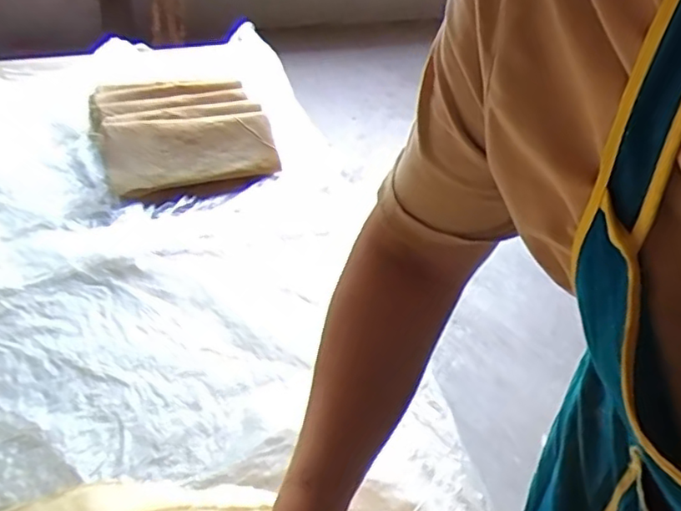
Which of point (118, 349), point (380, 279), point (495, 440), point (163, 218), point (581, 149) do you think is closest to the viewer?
point (581, 149)

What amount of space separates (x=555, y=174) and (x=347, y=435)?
0.716 feet

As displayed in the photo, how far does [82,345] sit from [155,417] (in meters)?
0.14

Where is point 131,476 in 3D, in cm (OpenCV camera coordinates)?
(-19.7, 20.8, 57.7)

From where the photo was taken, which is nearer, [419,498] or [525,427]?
[419,498]

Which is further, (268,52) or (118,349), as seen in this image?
(268,52)

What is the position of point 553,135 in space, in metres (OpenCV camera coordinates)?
(0.095, -0.053, 0.273)

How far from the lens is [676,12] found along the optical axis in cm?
21.3

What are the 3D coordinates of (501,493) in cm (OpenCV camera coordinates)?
(36.7, 54.0, 139.5)

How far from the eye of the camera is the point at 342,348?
1.349ft

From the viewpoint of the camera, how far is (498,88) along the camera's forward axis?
0.28 meters

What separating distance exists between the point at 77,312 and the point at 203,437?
0.25 metres

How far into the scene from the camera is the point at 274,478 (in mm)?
581

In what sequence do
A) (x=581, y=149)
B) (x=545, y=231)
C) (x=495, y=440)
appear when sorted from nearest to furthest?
(x=581, y=149) → (x=545, y=231) → (x=495, y=440)

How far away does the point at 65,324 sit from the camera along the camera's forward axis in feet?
2.38

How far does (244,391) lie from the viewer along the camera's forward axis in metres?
0.66

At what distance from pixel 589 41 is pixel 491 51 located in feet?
0.14

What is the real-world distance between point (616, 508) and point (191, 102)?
884 millimetres

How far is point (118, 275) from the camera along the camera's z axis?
2.611ft

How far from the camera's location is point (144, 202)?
0.91 m

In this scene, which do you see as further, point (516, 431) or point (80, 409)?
point (516, 431)

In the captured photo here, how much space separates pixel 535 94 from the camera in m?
0.27

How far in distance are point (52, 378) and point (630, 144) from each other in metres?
0.63
